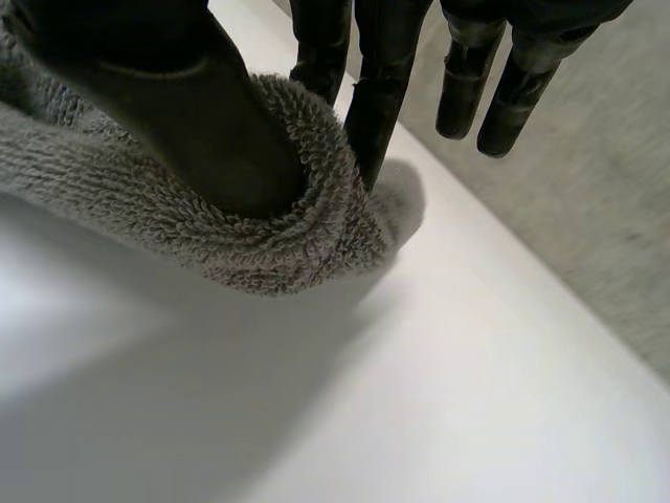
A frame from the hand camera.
The image puts pixel [168, 328] at a depth of 209 mm.
From where the picture was taken, pixel [667, 118] is about 501 mm away.
In this photo, of pixel [498, 378] and pixel [389, 469], the more distant one is pixel [498, 378].
The segment joining pixel [477, 379] and pixel [667, 118] has a length of 436 mm.
As far as I can tell, pixel [357, 389] is 249 mm from the camera.
